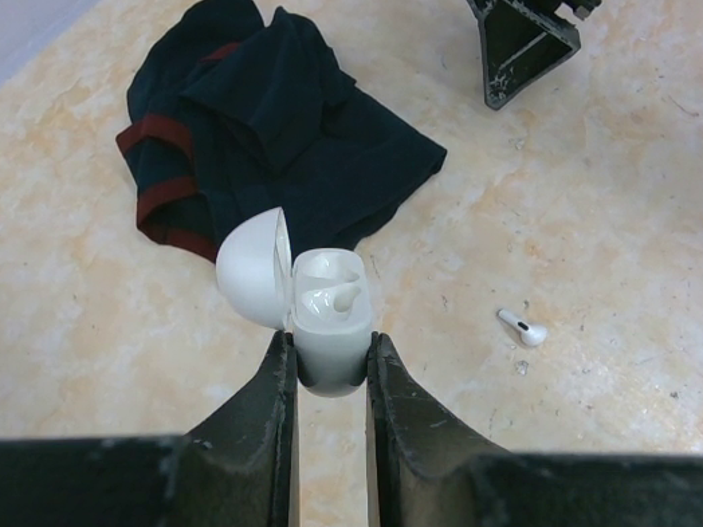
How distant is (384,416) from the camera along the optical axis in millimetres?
89

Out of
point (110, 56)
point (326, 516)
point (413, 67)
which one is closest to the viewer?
point (326, 516)

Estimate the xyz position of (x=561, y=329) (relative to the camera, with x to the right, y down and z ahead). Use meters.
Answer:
(0.137, 0.043, 0.345)

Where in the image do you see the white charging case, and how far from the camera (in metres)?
(332, 346), 0.124 metres

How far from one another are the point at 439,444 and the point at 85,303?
39.2 cm

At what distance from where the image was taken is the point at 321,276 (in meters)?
0.129

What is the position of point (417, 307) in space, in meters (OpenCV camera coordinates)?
(0.046, 0.031, 0.363)

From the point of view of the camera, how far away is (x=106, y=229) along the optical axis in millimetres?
422

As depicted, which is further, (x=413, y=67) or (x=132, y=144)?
(x=413, y=67)

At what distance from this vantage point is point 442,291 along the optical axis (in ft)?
1.200

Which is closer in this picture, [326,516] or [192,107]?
[326,516]

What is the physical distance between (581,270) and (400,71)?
0.719 feet

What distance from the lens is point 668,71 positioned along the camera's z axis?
411 millimetres

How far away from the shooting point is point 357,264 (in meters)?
0.133

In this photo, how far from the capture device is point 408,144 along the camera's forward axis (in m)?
0.379

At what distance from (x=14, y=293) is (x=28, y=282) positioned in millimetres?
14

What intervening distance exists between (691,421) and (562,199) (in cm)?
16.5

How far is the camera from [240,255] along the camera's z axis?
0.427ft
